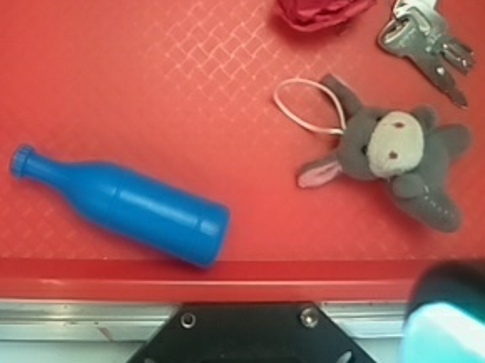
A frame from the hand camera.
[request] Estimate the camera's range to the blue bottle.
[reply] Seen from the camera, the blue bottle lies at a depth of 26.3 centimeters.
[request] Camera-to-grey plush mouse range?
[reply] The grey plush mouse lies at roughly 25.8 centimeters from the camera.
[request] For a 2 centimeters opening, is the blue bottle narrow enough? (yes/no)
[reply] No.
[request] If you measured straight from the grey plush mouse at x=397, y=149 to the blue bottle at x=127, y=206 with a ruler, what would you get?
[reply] The distance separating the grey plush mouse and the blue bottle is roughly 13.0 centimeters.
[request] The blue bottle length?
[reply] From one end to the other, the blue bottle is roughly 11.2 centimeters.
